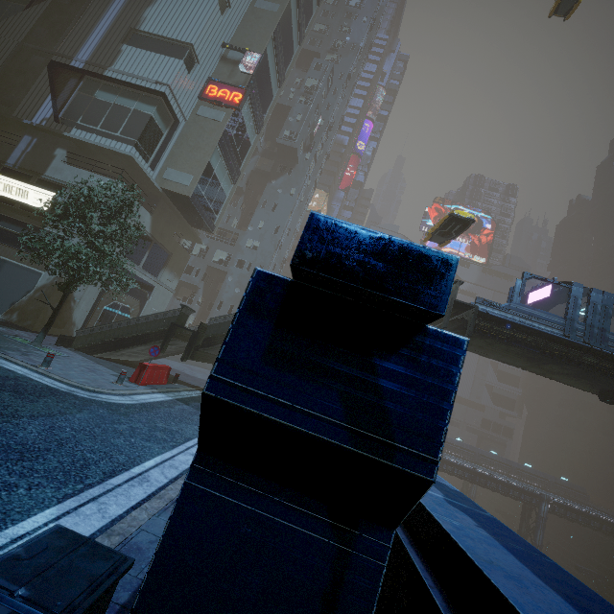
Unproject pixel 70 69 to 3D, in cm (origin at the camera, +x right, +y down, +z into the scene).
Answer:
(-1696, -1703, 2202)

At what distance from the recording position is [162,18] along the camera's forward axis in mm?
22469

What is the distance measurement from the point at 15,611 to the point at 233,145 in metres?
30.3

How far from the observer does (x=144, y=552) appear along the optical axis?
13.1 feet

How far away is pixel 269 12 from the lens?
2641 centimetres

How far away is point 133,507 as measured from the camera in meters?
4.88

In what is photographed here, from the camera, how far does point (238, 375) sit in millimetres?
2268

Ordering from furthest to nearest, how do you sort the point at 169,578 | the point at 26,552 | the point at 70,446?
the point at 70,446 > the point at 169,578 > the point at 26,552

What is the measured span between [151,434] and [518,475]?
6161cm

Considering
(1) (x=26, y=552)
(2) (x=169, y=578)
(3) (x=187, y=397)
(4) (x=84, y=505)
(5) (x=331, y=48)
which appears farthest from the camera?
(5) (x=331, y=48)

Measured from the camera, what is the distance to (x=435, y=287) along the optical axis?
6.87 ft

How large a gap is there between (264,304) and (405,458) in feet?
4.89

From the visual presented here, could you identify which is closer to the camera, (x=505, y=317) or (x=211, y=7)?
(x=505, y=317)

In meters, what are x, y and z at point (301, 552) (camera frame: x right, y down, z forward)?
(-0.04, 1.92, 2.41)

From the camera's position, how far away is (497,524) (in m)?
3.50

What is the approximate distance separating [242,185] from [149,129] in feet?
70.5

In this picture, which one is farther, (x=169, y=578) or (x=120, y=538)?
(x=120, y=538)

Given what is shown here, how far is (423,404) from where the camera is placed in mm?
2193

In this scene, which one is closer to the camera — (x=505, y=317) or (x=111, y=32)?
(x=505, y=317)

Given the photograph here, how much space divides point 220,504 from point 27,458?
4.82 meters

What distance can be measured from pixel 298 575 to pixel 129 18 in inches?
1314

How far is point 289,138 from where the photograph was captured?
4062cm

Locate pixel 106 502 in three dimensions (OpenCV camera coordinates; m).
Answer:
(-3.08, 3.01, 4.73)
